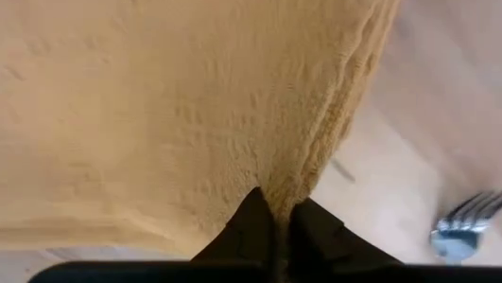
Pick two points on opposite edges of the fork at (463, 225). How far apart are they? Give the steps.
True span ≈ 5.2 cm
Edge pixels: (441, 256), (489, 191)
Span in the image = sqrt((489 - 441)^2 + (256 - 191)^2) = 81 px
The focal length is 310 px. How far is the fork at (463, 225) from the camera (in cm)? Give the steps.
Distance = focal length * true span / span in the image = 310 * 5.2 / 81 = 19.9 cm
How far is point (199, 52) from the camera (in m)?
0.149
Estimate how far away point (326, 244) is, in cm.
6.3
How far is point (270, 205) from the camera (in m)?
0.085
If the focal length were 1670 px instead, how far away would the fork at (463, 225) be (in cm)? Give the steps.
Distance = focal length * true span / span in the image = 1670 * 5.2 / 81 = 107.2 cm
